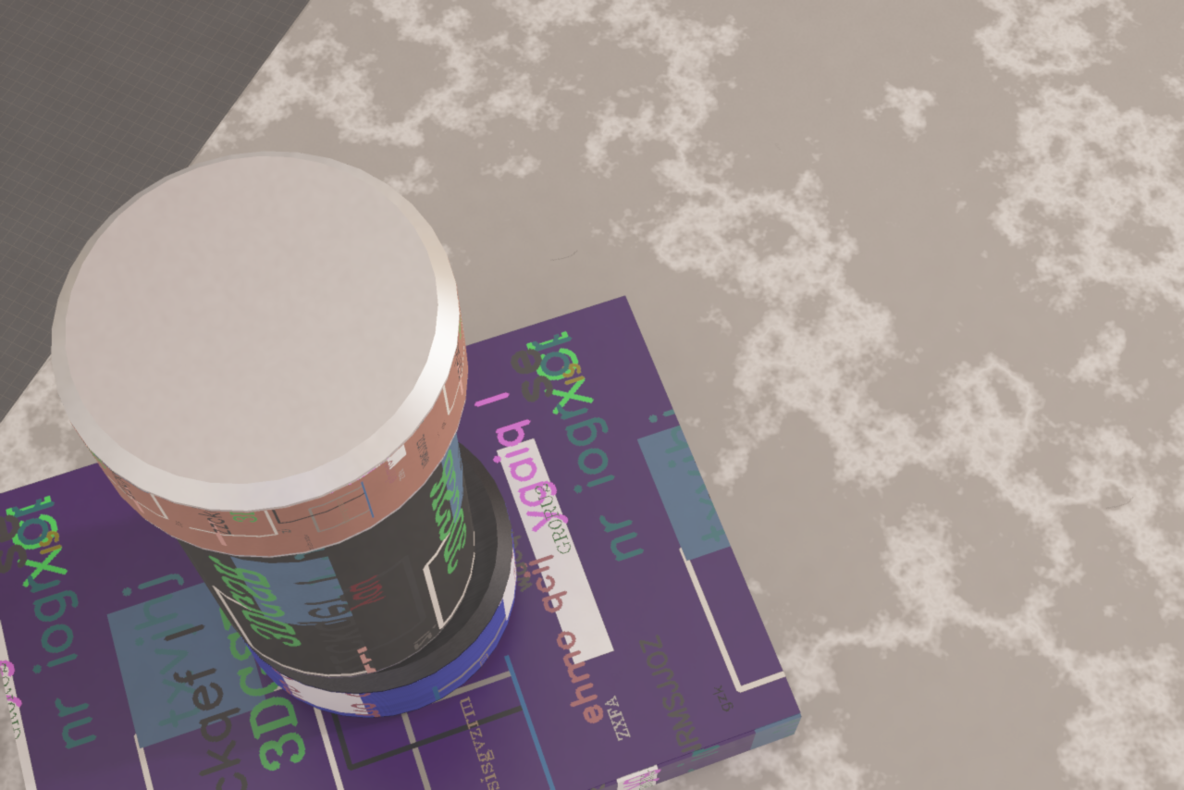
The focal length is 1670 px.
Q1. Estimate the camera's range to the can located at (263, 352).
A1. 34.2 cm.

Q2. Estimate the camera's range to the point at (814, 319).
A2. 57.4 cm.

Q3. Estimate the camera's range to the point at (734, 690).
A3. 49.5 cm.

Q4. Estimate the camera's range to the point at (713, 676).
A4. 49.7 cm.

